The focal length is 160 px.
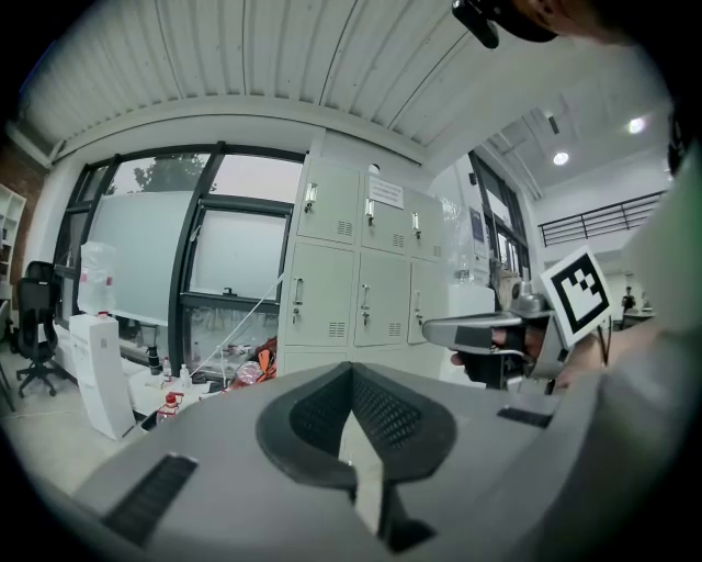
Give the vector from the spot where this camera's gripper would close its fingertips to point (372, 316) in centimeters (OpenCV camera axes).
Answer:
(9.8, 11.0, 63.5)

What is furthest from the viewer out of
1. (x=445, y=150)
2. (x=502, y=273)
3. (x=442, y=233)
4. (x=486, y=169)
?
(x=486, y=169)

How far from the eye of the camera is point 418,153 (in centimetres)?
147.7

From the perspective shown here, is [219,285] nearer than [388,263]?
No

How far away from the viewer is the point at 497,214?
2744 mm

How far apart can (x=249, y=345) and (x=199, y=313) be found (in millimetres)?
533

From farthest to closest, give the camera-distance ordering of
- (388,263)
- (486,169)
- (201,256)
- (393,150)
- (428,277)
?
1. (486,169)
2. (393,150)
3. (201,256)
4. (428,277)
5. (388,263)

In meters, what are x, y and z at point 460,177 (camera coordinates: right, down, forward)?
(1.592, -1.490, 1.897)

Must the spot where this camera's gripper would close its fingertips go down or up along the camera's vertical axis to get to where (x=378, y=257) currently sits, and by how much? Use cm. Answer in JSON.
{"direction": "up", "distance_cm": 16.6}

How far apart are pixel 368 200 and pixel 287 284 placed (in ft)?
1.863

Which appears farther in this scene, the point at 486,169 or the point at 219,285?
the point at 486,169

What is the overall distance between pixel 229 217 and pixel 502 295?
11.289 ft

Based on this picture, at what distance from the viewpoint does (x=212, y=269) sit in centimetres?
114.4

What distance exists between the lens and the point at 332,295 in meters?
0.693

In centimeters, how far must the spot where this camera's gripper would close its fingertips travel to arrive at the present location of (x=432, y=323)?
10.4

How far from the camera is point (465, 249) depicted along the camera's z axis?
1120mm

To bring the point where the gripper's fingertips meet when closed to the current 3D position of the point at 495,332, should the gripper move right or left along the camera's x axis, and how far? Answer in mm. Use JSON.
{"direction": "right", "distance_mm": 127}

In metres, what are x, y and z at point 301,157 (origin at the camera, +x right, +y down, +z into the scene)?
(-0.505, -1.299, 1.477)

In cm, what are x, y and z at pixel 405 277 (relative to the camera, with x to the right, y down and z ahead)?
(28.7, -1.9, 82.5)

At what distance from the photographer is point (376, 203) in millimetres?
812

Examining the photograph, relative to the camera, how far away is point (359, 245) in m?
0.756

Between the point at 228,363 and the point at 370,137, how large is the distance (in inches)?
101.34

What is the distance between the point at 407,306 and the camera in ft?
2.670

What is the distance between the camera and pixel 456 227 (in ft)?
3.651

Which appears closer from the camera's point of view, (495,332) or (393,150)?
(495,332)

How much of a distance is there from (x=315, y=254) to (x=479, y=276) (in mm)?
2094

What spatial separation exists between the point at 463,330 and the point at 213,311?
166.6cm
